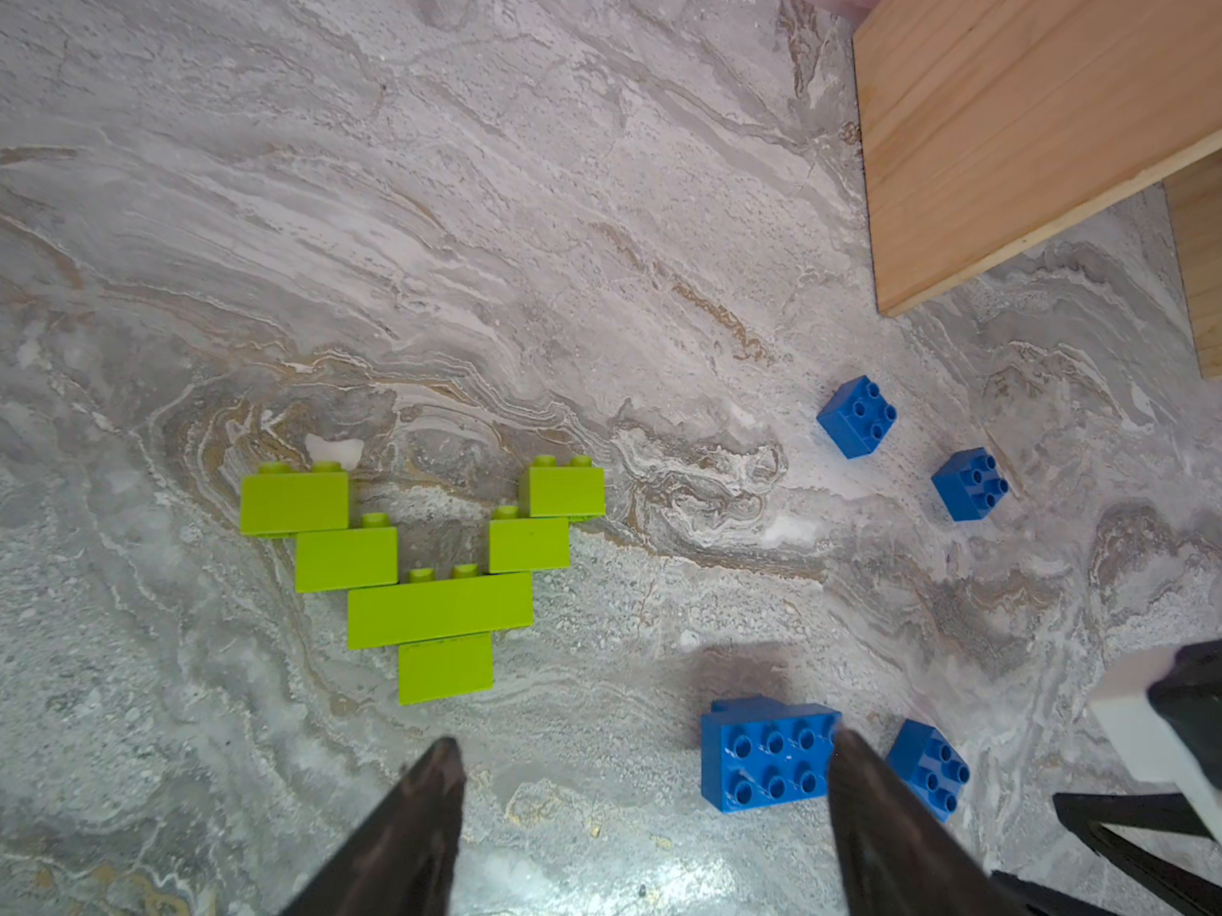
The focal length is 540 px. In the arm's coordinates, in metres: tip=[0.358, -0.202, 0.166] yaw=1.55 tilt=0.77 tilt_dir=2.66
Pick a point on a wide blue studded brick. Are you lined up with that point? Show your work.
Wide blue studded brick: pixel (769, 744)
Going straight down, the gripper lands at: (508, 648)
Offset right in the picture: about 0.104 m
Offset up in the picture: about -0.037 m
Picture right, in the arm's axes = (cos(yaw), sin(yaw)) = (cos(1.55), sin(1.55)) = (0.021, 1.000)
Picture up, in the arm's axes = (-sin(yaw), cos(yaw)) = (-1.000, 0.021)
Move = offset right * picture right + offset up * picture up = 0.104 * (0.021, 1.000) + (-0.037) * (-1.000, 0.021) = (0.039, 0.103) m
New position = tip + move = (0.358, -0.202) + (0.039, 0.103) = (0.397, -0.099) m
Distance to move = sqrt(0.039^2 + 0.103^2) = 0.110 m
Lined up (within 0.02 m)? 0.110 >= 0.02, so no
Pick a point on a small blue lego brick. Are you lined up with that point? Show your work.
Small blue lego brick: pixel (855, 416)
Going straight down, the gripper lands at: (508, 648)
Offset right in the picture: about 0.180 m
Offset up in the picture: about 0.110 m
Picture right, in the arm's axes = (cos(yaw), sin(yaw)) = (cos(1.55), sin(1.55)) = (0.021, 1.000)
Picture up, in the arm's axes = (-sin(yaw), cos(yaw)) = (-1.000, 0.021)
Move = offset right * picture right + offset up * picture up = 0.180 * (0.021, 1.000) + 0.110 * (-1.000, 0.021) = (-0.106, 0.182) m
New position = tip + move = (0.358, -0.202) + (-0.106, 0.182) = (0.252, -0.020) m
Distance to move = sqrt((-0.106)^2 + 0.182^2) = 0.211 m
Lined up (within 0.02 m)? 0.211 >= 0.02, so no
